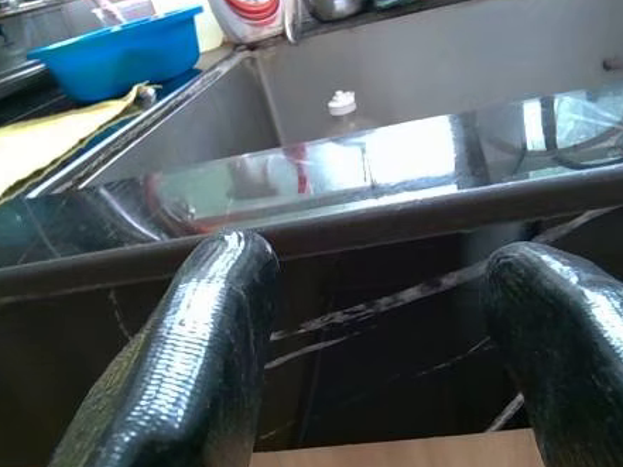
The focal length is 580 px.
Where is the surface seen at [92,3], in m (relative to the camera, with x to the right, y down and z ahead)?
(-0.259, -0.274, 0.683)

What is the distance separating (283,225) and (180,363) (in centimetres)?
12.5

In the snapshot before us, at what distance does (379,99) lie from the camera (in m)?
0.650

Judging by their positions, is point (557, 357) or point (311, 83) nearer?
point (557, 357)

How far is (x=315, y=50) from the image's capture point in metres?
0.633

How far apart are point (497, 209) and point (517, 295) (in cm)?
8.5

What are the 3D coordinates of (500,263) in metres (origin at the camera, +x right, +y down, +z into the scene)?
(0.033, 0.005, 0.096)

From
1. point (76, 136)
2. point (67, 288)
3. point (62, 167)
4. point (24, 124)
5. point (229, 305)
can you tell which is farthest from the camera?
point (24, 124)

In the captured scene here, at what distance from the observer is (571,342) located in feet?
0.229

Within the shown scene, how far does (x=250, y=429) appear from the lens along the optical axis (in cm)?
8.6

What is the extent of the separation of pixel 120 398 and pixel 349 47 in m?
0.612

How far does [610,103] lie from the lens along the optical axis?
203 mm

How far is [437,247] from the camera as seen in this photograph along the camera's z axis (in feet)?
0.577

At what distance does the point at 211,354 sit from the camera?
64 mm

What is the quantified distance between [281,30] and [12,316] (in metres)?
0.494

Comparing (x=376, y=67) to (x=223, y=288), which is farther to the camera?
(x=376, y=67)

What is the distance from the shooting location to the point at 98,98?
522 millimetres

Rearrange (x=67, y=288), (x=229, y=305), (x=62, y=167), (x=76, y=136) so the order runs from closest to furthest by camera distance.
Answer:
1. (x=229, y=305)
2. (x=67, y=288)
3. (x=62, y=167)
4. (x=76, y=136)

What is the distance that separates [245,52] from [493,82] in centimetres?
27.9

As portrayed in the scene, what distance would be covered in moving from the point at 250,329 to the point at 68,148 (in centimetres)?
33.1

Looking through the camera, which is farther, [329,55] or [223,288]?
[329,55]

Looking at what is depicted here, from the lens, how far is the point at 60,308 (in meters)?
0.214

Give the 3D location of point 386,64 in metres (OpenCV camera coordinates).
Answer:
(0.085, -0.191, 0.629)
